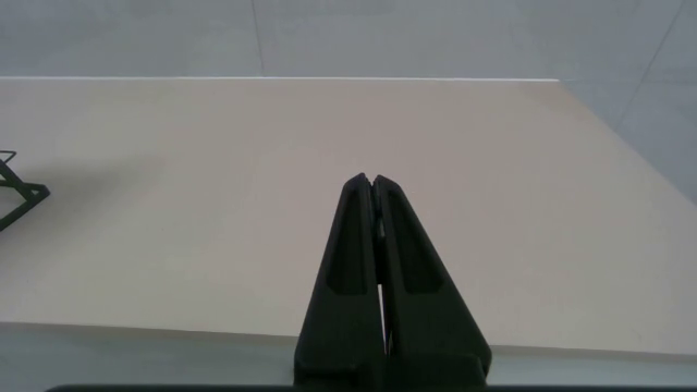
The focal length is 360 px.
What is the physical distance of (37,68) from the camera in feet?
2.582

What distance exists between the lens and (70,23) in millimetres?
728

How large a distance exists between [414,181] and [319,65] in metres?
0.395

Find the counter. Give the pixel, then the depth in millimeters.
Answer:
(218, 196), 461 millimeters

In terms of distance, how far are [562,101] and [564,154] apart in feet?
0.565

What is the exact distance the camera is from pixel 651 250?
0.388 meters

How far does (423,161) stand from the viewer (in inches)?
20.01

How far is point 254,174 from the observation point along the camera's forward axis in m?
0.492

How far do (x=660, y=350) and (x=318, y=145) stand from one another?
44.4cm

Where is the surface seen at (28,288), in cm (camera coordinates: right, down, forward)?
(-33.0, 9.5, 37.0)

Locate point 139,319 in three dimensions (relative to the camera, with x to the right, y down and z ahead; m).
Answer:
(-0.199, 0.119, 0.342)

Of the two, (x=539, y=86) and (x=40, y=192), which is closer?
(x=40, y=192)

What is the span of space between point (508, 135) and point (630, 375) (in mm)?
349

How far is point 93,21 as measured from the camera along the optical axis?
721 mm

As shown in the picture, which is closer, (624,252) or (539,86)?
(624,252)

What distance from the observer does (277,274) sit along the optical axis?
1.228ft

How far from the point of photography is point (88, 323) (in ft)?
1.115

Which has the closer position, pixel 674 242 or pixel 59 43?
pixel 674 242
